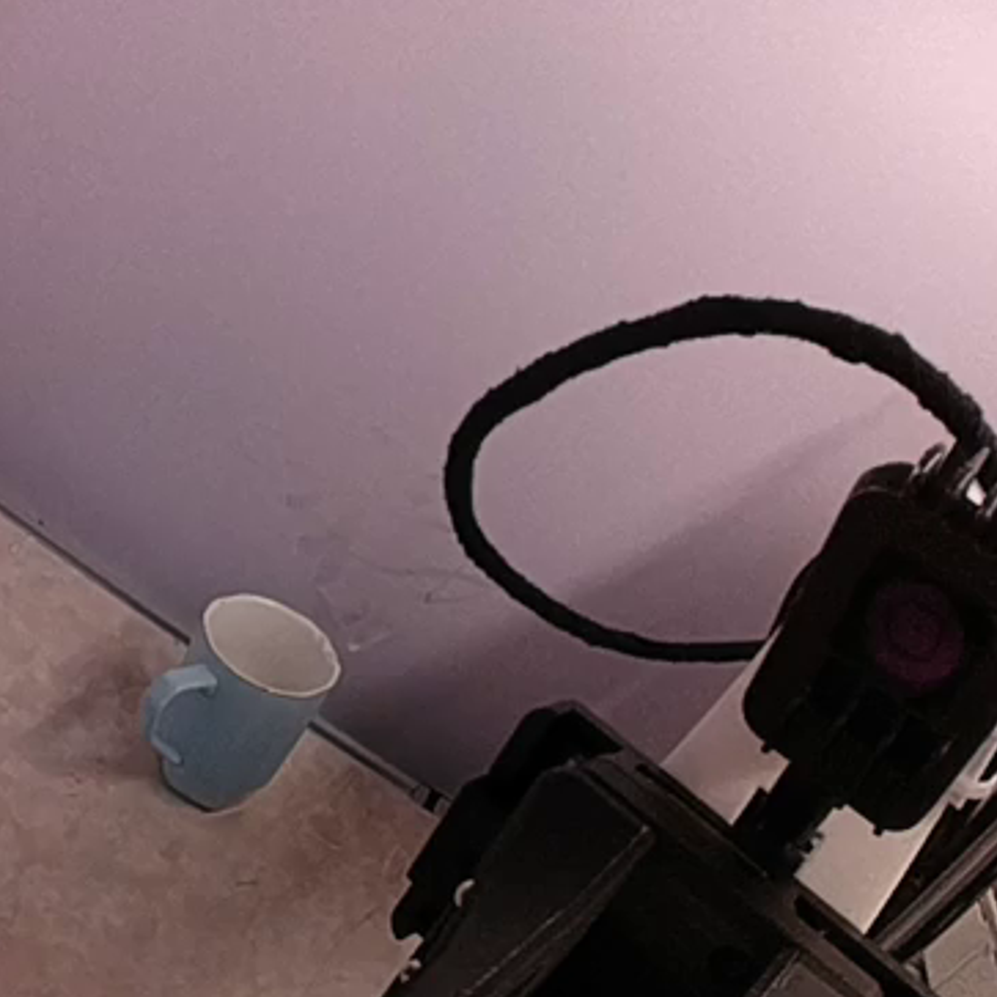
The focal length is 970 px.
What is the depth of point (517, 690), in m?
0.706
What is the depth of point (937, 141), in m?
0.480
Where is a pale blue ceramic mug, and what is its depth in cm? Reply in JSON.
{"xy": [234, 709], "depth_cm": 50.9}
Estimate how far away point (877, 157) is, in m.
0.498
